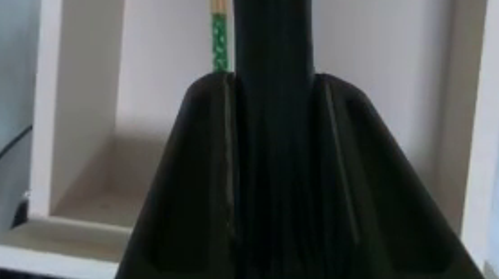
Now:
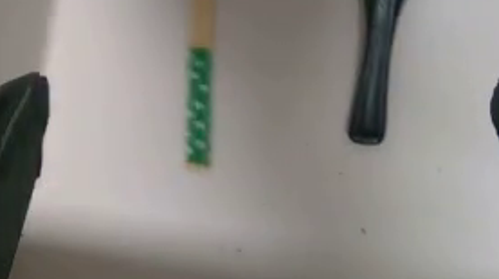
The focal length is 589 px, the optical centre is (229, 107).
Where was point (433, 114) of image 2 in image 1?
[372, 46]
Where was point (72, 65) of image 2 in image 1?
[144, 23]
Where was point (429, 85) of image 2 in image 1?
[370, 28]
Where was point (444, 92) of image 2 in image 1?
[379, 32]
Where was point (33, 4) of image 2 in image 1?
out of view
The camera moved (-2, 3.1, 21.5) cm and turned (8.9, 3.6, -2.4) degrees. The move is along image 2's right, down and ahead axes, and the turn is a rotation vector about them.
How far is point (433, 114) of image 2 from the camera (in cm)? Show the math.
Match in image 1: (372, 46)
Lens distortion: small
With the camera's turn undone = (372, 46) rotated by (-8.9, -3.6, 2.4) degrees = (333, 143)
Disparity in x = 333 - 433 = -100 px
Pixels from centre = 333 - 229 = 104 px
Depth = (focal length * move right - pixels from centre * move ahead) / disparity = (589 * (-2) - 104 * 21.5) / (-100) = (-1178 - 2236) / (-100) = -3414 / (-100) = 34.1 cm
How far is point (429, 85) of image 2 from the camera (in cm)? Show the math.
Match in image 1: (370, 28)
Lens distortion: small
With the camera's turn undone = (370, 28) rotated by (-8.9, -3.6, 2.4) degrees = (332, 125)
Disparity in x = 332 - 429 = -97 px
Pixels from centre = 332 - 229 = 103 px
Depth = (focal length * move right - pixels from centre * move ahead) / disparity = (589 * (-2) - 103 * 21.5) / (-97) = (-1178 - 2214.5) / (-97) = -3392.5 / (-97) = 35.0 cm
